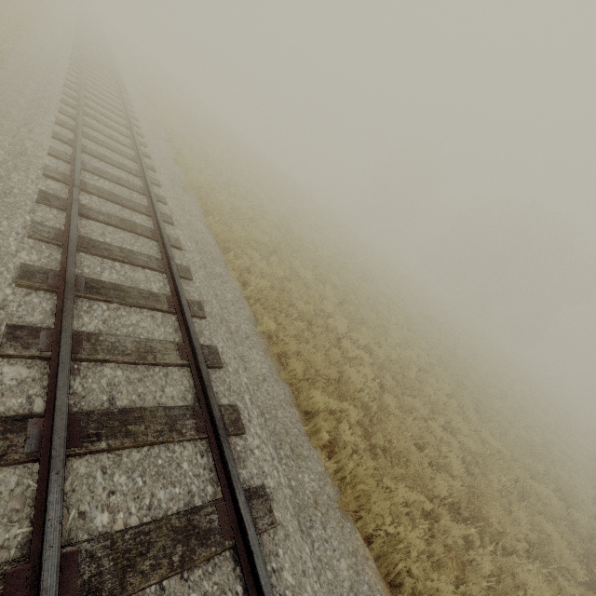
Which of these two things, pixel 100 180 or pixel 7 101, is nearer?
pixel 100 180

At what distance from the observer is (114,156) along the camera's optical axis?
8242 millimetres

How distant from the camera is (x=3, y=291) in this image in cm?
340

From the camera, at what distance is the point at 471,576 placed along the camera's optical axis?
5027 mm

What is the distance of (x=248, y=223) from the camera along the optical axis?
42.2ft

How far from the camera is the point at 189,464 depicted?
3.21 metres

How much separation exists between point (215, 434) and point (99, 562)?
1.46m

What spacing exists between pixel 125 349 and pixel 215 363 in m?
1.26

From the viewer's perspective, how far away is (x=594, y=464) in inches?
698

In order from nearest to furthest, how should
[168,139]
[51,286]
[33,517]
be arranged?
[33,517] → [51,286] → [168,139]

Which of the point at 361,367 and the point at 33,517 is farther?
the point at 361,367

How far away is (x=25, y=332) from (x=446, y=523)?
7.24 meters

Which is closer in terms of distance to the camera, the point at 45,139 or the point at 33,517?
the point at 33,517

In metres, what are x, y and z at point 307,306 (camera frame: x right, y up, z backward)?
(0.31, -0.28, -9.59)

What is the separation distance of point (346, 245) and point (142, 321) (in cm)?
2240

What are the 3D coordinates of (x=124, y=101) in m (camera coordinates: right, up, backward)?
(-7.50, 8.50, -12.87)

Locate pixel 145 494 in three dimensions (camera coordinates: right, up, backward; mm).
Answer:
(-1414, -1821, -2768)

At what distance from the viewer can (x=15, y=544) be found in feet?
6.82

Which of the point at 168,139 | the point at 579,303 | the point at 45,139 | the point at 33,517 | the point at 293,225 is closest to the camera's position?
the point at 33,517

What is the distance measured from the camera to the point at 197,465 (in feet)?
10.7
